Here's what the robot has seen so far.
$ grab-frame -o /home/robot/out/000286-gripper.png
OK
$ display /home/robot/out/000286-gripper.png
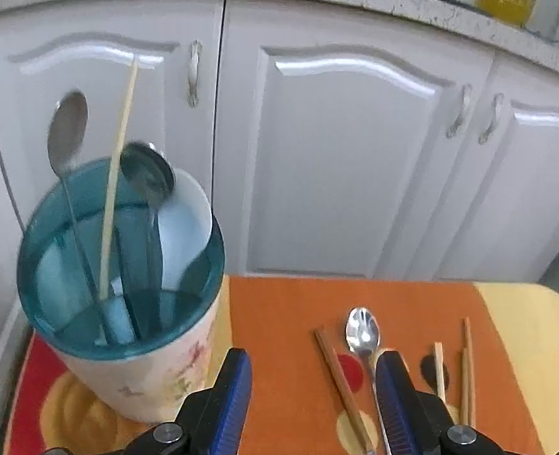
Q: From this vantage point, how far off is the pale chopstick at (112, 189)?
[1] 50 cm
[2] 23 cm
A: 2
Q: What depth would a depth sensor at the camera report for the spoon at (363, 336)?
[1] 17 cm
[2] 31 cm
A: 2
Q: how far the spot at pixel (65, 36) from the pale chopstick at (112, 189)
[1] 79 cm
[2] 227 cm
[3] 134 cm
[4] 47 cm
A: 4
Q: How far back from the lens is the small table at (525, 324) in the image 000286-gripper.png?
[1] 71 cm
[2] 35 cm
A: 2
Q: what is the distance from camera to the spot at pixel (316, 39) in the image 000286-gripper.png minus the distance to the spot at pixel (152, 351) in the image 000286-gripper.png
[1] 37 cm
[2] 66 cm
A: 1
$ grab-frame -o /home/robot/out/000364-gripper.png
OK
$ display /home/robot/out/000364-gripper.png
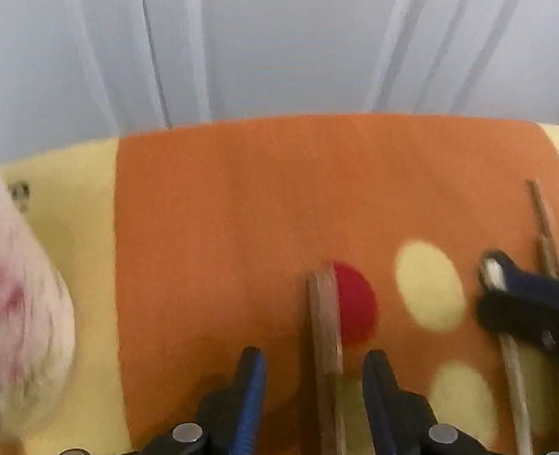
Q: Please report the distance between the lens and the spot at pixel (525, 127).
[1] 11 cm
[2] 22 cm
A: 2
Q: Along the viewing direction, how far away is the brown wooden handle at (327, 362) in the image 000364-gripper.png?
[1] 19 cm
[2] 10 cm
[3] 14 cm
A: 3
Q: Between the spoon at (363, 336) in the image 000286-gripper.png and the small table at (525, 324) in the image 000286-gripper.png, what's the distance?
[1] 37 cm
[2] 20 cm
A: 2
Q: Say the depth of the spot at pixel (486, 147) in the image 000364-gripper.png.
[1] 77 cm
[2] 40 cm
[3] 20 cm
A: 3
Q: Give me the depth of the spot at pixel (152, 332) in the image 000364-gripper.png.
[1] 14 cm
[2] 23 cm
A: 1
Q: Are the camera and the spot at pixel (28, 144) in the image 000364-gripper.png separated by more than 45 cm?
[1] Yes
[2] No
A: 1
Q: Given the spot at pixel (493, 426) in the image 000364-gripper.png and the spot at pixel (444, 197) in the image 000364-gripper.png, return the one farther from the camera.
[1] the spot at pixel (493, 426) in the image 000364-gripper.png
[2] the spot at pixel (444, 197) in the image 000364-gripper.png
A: 2
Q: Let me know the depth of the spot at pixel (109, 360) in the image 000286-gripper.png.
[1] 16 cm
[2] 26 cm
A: 1
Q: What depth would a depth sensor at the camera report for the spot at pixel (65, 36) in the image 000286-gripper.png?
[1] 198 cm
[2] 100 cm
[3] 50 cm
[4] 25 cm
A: 3
